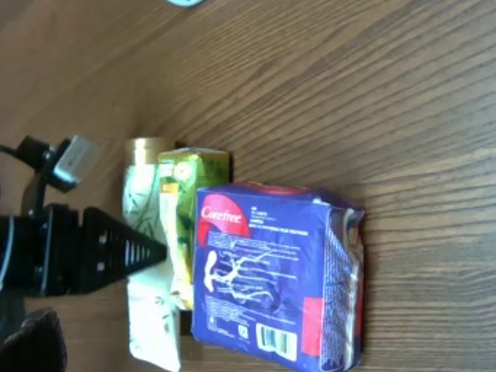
Would a 6cm slot accommodate the blue-purple packet at (x=280, y=257) widthwise?
[A] Yes
[B] No
-> B
depth of the blue-purple packet at (x=280, y=257)
[A] 4.4cm
[B] 31.4cm
[C] 16.3cm
[D] 8.4cm
-> B
